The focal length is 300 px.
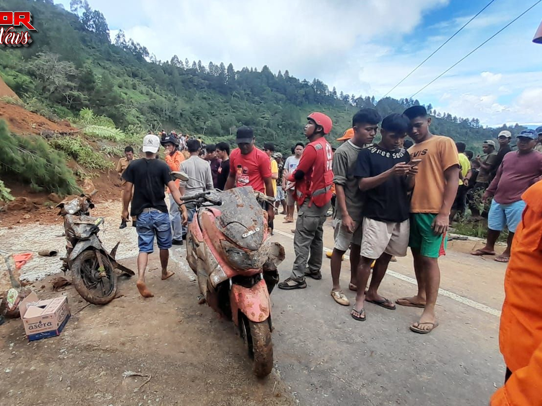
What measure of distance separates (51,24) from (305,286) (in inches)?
1765

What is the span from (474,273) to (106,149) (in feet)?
43.5

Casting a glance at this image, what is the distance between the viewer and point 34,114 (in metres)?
11.1

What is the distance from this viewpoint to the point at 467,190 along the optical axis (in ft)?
26.5

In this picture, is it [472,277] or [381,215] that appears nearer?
[381,215]

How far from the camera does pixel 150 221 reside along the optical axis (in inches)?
145

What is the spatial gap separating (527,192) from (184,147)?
19080mm

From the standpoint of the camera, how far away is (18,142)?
722 cm

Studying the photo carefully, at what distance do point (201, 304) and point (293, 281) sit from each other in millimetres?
1152

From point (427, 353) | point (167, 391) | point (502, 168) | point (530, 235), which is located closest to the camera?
point (530, 235)

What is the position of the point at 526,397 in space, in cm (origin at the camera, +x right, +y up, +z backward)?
(70, -54, -91)

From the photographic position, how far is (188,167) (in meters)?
5.00

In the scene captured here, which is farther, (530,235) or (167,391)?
(167,391)

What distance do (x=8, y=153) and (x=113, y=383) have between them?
7.33m

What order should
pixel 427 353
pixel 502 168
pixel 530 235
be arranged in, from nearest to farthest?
1. pixel 530 235
2. pixel 427 353
3. pixel 502 168

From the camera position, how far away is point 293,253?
5.26 m

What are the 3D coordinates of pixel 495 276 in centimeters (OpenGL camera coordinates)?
(307, -101, -449)

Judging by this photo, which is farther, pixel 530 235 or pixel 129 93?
pixel 129 93

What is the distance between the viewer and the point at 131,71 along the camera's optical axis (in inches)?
2127

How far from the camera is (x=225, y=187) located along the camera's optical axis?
4480mm

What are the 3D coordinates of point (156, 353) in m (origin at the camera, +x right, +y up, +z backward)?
(-0.96, -1.25, -2.43)

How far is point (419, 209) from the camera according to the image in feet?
10.1

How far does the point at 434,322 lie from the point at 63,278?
4.19m
